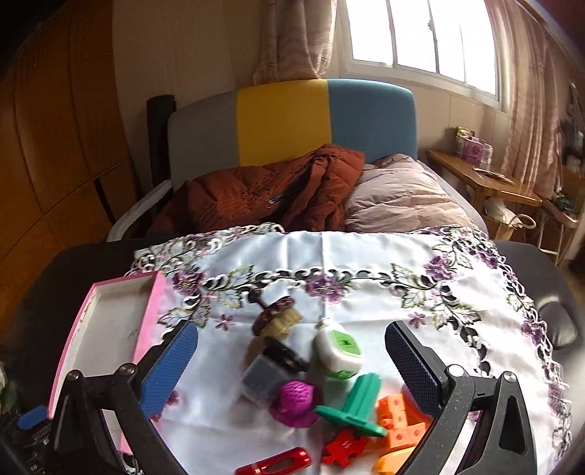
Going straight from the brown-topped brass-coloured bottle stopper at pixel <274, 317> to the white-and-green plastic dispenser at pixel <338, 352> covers 8 centimetres.
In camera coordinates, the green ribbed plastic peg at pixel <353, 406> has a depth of 17 centimetres.
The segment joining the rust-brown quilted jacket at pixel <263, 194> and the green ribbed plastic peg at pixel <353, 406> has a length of 58 centimetres.
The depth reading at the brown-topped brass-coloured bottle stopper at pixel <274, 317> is 23 centimetres.
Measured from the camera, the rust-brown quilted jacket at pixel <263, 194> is 64 centimetres away.
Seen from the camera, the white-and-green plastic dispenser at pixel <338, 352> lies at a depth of 20 centimetres.
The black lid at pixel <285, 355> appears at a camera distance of 20 centimetres.
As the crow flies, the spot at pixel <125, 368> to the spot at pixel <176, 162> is 106 centimetres.
